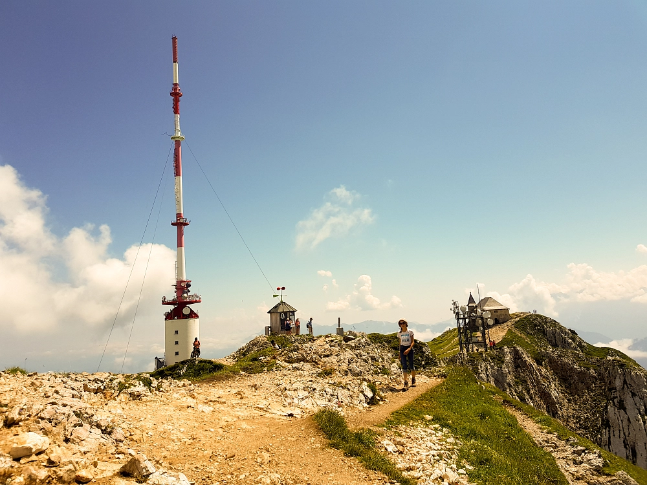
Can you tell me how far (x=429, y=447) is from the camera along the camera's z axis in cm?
1375

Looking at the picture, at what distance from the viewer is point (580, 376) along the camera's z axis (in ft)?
232

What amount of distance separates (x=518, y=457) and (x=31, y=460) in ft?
62.6

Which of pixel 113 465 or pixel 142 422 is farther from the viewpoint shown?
pixel 142 422

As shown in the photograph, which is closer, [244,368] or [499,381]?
[244,368]

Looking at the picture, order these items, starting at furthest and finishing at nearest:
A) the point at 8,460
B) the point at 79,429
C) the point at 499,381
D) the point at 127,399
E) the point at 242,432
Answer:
the point at 499,381, the point at 127,399, the point at 242,432, the point at 79,429, the point at 8,460

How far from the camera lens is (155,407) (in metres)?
16.2

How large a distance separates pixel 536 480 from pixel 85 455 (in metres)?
17.3

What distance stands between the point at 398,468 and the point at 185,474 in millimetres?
6597

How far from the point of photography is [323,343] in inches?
1385

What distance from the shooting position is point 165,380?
22.1 metres

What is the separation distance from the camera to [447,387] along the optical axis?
24438 mm

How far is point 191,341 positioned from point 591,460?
4325 cm

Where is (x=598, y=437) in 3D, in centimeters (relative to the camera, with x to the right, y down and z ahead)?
(4883, 3460, 6022)

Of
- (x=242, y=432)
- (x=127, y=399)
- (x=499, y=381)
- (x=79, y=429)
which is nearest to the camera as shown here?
(x=79, y=429)

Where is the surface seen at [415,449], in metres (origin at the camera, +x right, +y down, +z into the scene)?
(3.57, 8.06, 13.24)

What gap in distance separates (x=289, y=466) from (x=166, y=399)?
35.1 feet

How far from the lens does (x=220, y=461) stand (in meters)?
10.4

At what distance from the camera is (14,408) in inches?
401

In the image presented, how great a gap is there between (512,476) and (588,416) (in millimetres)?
71330

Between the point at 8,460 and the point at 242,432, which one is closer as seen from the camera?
the point at 8,460

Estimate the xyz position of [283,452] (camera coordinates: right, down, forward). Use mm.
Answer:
(-1307, 6809, 10977)

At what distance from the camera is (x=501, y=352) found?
66.4 metres
